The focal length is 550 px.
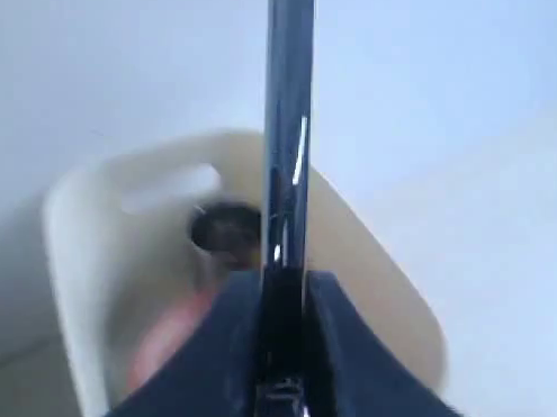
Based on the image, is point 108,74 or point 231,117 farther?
point 231,117

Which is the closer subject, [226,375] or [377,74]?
[226,375]

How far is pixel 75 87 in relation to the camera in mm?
354

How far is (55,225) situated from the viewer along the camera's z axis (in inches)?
13.98

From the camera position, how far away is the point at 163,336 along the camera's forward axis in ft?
1.16

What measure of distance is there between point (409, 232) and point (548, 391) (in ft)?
0.60

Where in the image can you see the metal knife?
[289,89]

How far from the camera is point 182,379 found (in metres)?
0.07

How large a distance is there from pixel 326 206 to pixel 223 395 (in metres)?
0.32

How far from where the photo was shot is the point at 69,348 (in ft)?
0.90

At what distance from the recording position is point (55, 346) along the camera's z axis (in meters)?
0.45

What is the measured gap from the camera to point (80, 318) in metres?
0.34

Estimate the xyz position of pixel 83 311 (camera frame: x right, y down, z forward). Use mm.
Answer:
(-126, 66, 368)

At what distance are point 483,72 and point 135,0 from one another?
1.296 feet

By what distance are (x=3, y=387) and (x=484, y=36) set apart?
529 mm

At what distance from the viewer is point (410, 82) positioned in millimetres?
530

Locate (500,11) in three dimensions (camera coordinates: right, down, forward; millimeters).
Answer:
(223, -198, 546)
